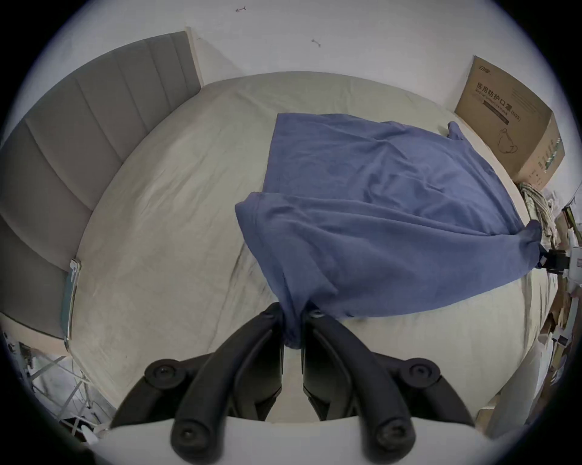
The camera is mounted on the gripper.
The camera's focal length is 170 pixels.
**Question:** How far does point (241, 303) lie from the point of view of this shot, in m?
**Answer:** 0.147 meters

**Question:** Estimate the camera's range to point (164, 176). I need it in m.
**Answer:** 0.236 meters

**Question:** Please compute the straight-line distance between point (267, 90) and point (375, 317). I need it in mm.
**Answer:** 608 millimeters

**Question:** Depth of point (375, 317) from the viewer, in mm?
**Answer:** 137 millimeters

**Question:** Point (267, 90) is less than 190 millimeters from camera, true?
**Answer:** no

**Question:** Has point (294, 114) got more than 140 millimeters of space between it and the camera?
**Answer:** yes

